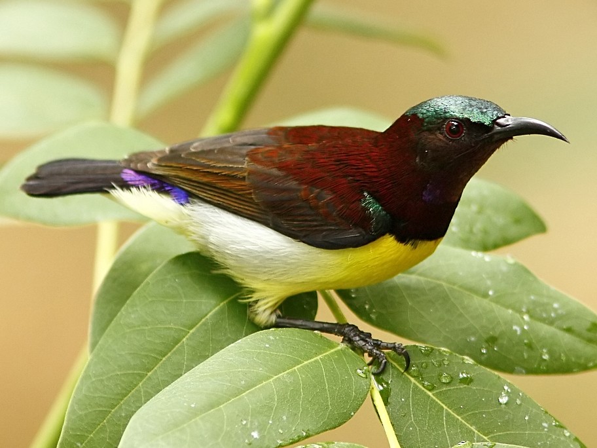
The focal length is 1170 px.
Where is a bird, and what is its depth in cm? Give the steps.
Position in the image: (307, 197)
Endpoints: (29, 193), (563, 138)
Size in the image = sqrt((563 - 29)^2 + (193 - 138)^2) = 537 px
True size: about 9.3 cm
Distance from the camera = focal length * true size / size in the image = 1170 * 9.3 / 537 = 20.3 cm
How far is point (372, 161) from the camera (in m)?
0.205
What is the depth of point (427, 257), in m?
0.198
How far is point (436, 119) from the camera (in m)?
0.198
